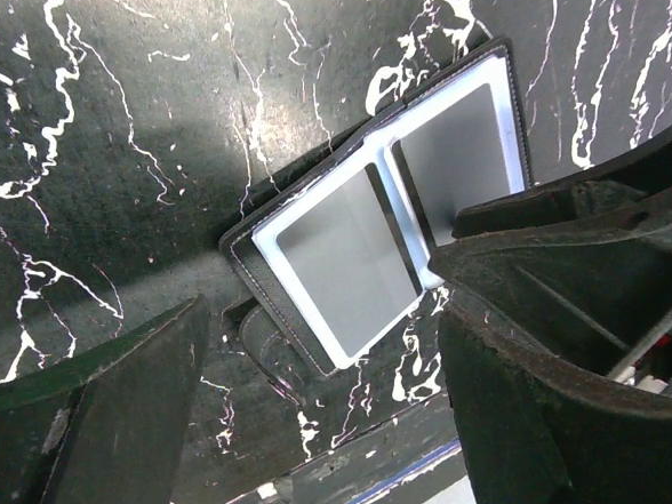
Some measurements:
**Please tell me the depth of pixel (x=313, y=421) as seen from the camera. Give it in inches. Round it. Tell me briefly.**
In this image, the depth of pixel (x=313, y=421) is roughly 10 inches.

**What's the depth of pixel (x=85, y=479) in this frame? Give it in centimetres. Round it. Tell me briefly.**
Pixel (x=85, y=479) lies at roughly 7 centimetres from the camera.

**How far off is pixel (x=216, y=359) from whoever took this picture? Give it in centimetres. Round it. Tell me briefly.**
Pixel (x=216, y=359) appears at a camera distance of 20 centimetres.

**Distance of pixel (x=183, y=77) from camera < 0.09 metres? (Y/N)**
N

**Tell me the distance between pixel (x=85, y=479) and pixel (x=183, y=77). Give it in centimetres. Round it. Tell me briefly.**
A straight line from pixel (x=85, y=479) to pixel (x=183, y=77) would be 12 centimetres long.

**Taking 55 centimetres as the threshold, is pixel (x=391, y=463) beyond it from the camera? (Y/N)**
N

